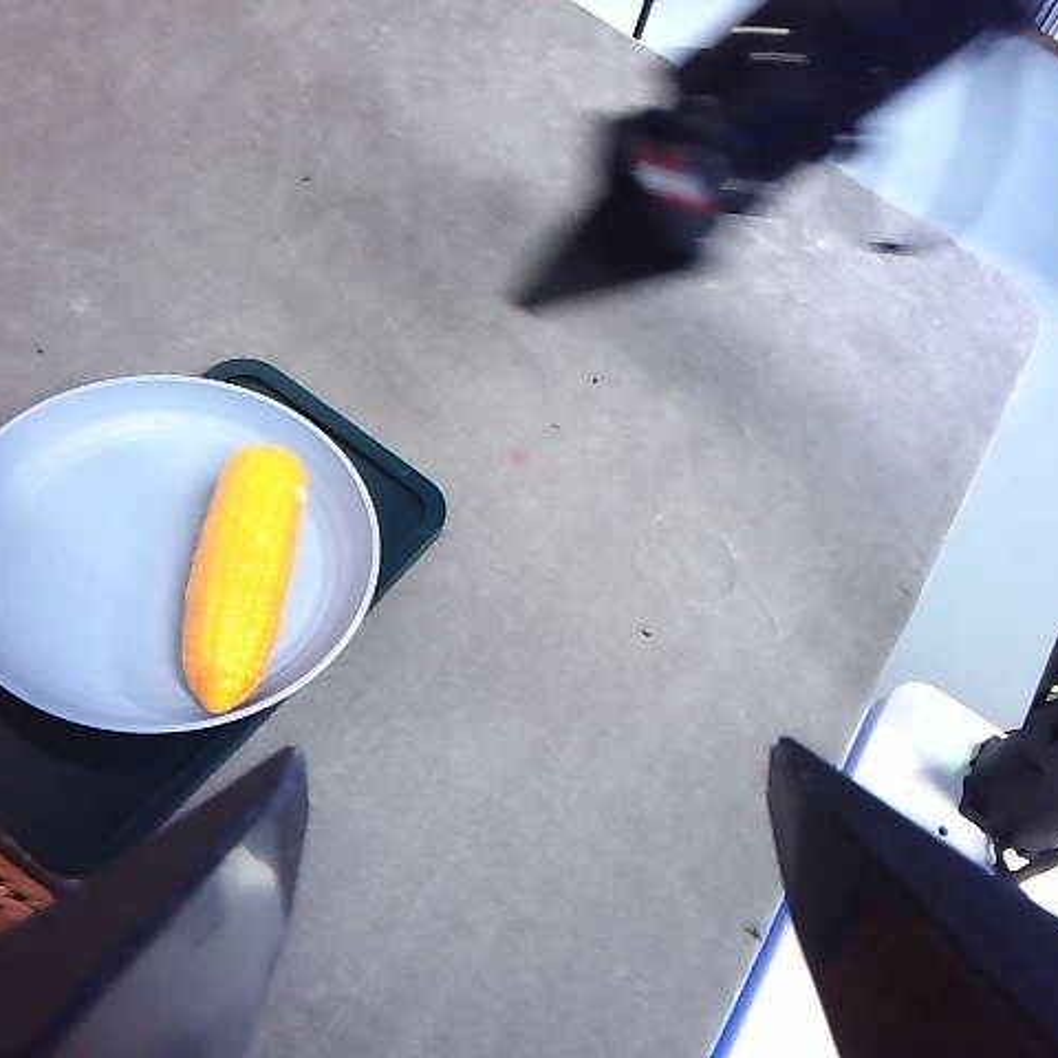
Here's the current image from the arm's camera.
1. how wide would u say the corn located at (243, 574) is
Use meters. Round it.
0.05 meters.
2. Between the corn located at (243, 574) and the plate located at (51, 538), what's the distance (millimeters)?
106 millimeters.
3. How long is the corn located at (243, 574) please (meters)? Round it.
0.14 meters.
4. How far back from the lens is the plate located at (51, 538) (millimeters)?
504 millimeters.
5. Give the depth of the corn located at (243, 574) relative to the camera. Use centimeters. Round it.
48 centimeters.
